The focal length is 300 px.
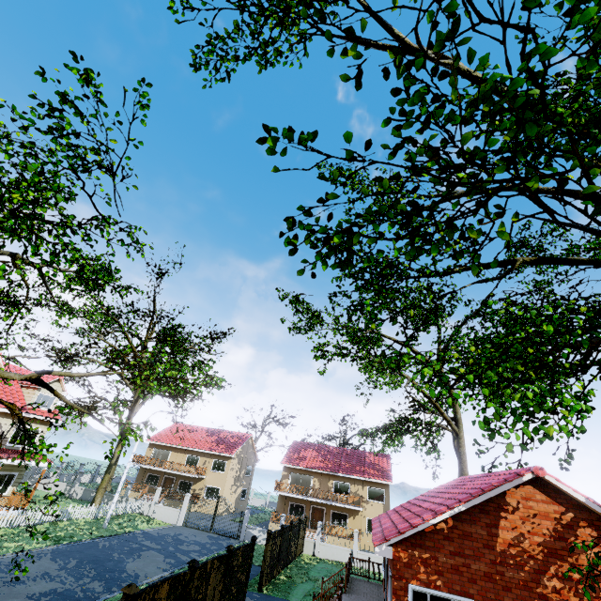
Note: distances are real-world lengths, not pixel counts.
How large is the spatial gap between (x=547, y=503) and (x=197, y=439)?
42171 millimetres

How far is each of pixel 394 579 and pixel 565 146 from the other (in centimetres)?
1329

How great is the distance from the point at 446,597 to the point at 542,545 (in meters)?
3.64

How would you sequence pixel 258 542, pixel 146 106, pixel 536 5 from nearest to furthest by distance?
1. pixel 536 5
2. pixel 146 106
3. pixel 258 542

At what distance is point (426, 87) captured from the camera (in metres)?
2.48

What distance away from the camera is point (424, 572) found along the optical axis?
1022cm

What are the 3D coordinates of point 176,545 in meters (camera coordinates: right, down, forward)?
(-9.04, 17.77, 21.83)

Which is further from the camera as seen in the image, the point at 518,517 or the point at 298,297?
the point at 298,297

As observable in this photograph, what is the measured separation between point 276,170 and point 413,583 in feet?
44.7

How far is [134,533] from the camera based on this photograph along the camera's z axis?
902 inches

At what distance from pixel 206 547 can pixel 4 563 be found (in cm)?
1244

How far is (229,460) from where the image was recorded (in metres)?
39.8

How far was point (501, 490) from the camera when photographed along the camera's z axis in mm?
10711

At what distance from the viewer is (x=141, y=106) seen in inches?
188

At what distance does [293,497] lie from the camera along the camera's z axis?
119ft

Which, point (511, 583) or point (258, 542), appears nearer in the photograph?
point (511, 583)

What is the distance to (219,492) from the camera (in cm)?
3806

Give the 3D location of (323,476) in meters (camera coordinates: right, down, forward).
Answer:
(2.82, 21.55, 36.78)

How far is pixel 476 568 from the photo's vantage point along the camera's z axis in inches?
395

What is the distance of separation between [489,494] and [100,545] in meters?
22.8

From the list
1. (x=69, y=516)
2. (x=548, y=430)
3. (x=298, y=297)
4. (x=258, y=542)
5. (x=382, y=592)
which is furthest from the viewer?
(x=298, y=297)

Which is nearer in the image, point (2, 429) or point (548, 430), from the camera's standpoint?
point (548, 430)

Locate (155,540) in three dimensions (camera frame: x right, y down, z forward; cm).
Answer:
(-1066, 1763, 2208)
